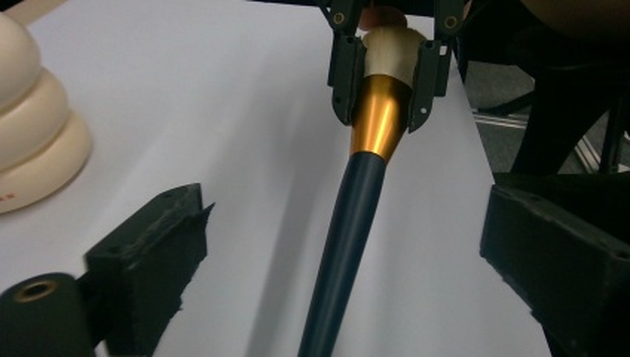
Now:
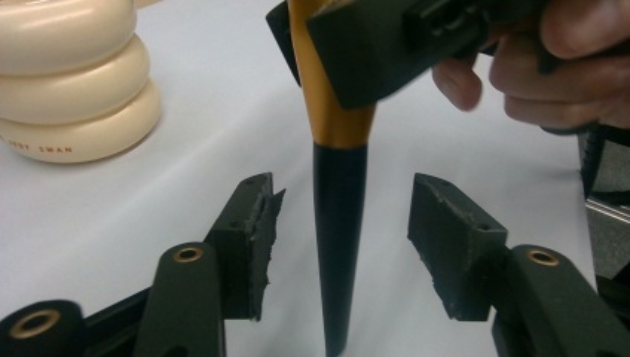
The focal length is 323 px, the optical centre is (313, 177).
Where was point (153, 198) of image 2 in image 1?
[115, 218]
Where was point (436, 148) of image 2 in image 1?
hidden
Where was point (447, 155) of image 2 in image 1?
hidden
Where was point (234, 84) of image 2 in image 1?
[151, 92]
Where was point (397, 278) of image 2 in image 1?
hidden
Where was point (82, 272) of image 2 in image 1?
hidden
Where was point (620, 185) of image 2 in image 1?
[504, 98]
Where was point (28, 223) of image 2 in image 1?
out of view
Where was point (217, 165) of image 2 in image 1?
[165, 172]
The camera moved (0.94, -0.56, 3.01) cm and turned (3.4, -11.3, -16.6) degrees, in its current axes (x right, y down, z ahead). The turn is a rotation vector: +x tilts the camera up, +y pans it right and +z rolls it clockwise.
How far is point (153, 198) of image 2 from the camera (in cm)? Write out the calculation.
In image 1: (115, 218)
Lens distortion: small
With the camera's turn undone = (115, 218) rotated by (-3.4, 11.3, 16.6) degrees = (187, 188)
Parallax in x = 187 − 153 = 34 px
Pixels from centre = 187 − 313 = -126 px
Depth = (focal length × move right − pixels from centre × move ahead) / parallax = (323 × 0.94 − (-126) × 3.01) / 34 = (303.62 − (-379.26)) / 34 = 682.88 / 34 = 20.1 cm
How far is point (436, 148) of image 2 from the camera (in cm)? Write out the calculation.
In image 1: hidden, so can't triangulate
Estimated depth ≈ 26.8 cm
